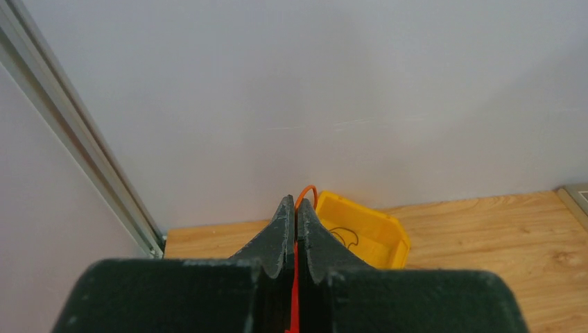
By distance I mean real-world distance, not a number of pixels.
A straight line from point 448,106 to point 200,246 would be 47.8 centimeters long.
A straight line from point 84,174 to point 534,202 would be 83.6 centimeters long.
Point 191,78 has a depth from the camera of 34.8 centimeters.
Looking through the camera, point 84,174 is about 37.5 centimeters away.
The distance from the camera to point 26,299 comes out to 27.3 centimeters.
